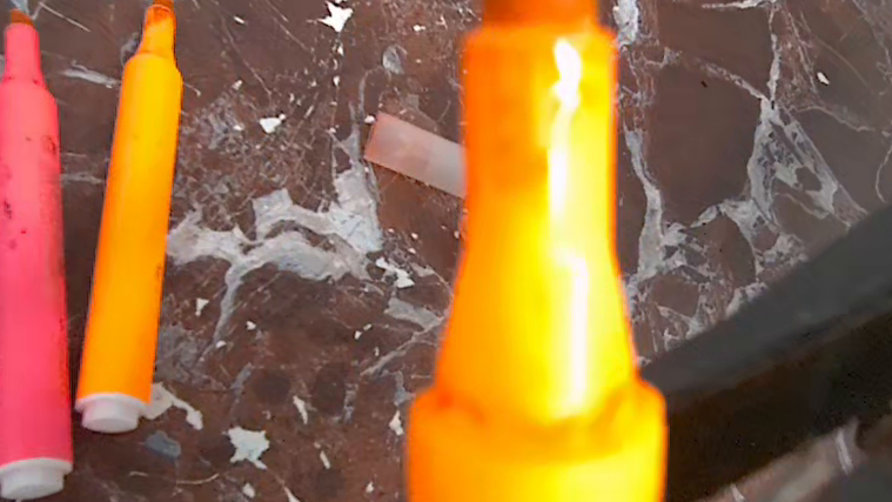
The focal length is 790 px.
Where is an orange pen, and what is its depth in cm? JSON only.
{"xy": [143, 149], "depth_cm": 21.3}
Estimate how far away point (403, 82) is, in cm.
27.6
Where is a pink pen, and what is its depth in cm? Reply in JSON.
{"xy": [26, 125], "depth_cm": 20.0}
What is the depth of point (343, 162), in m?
0.254
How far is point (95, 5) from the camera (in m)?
0.235
